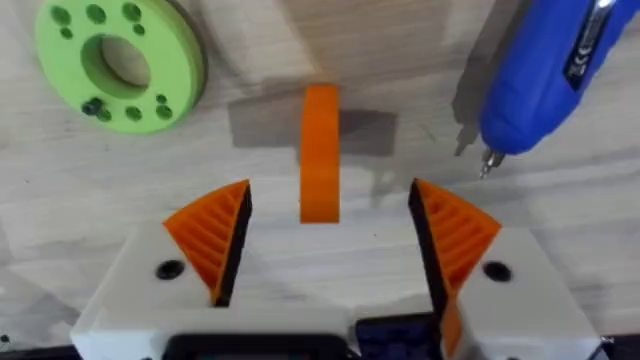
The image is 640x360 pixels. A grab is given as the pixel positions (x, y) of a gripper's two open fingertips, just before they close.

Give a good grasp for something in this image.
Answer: [[282, 158], [361, 155]]

